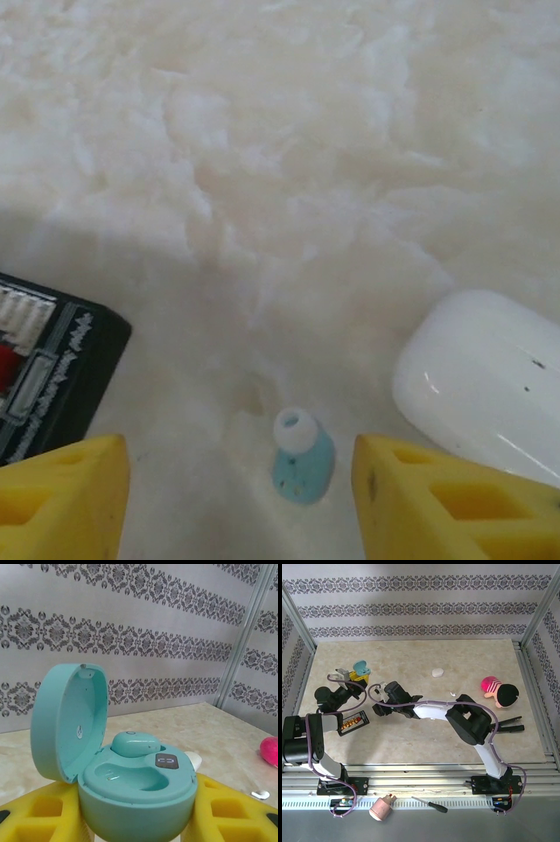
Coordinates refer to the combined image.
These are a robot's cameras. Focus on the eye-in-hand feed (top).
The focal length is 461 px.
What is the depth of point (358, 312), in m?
0.152
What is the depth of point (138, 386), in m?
0.162
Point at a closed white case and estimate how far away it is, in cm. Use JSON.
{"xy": [518, 391], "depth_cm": 11.3}
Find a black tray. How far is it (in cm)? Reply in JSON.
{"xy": [87, 371], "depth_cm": 15.4}
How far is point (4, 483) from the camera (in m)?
0.071
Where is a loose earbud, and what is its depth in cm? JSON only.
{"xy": [303, 458], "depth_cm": 12.5}
